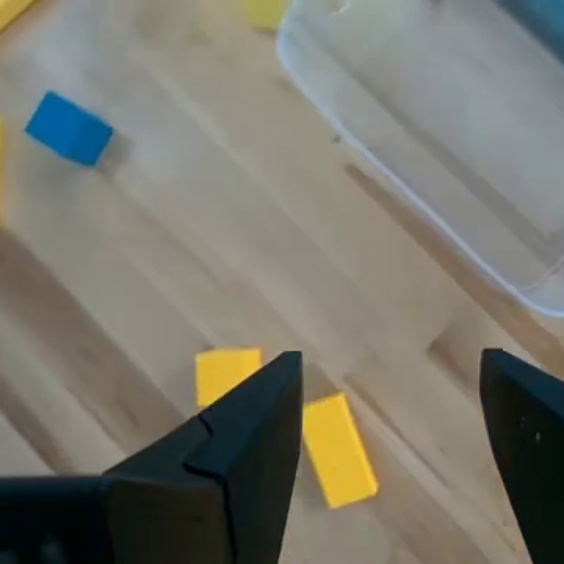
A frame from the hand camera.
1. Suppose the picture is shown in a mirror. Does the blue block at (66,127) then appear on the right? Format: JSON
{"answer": "yes"}
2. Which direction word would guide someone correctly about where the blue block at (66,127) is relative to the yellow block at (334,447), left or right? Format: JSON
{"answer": "left"}
